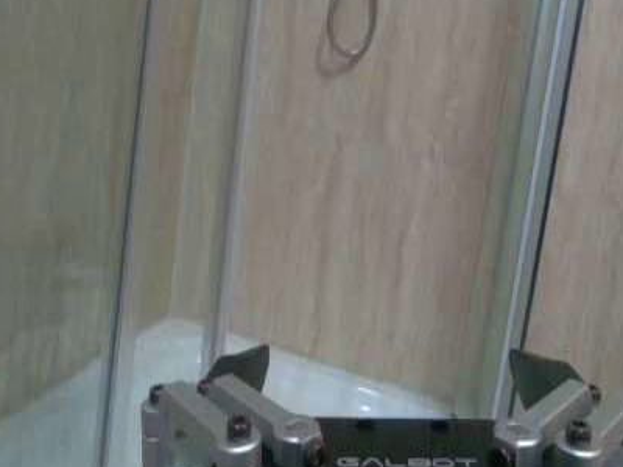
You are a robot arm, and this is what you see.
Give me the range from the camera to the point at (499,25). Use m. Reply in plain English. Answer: That's 1.19 m.
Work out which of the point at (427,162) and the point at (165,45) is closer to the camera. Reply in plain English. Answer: That's the point at (165,45).
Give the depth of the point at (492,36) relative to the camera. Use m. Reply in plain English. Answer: I'd estimate 1.20 m.
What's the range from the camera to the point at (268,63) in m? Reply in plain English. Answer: The camera is 1.33 m from the point at (268,63).
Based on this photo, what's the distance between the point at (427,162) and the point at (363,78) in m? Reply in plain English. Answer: My estimate is 0.23 m.
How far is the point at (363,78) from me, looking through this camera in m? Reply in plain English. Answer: It's about 1.28 m away.
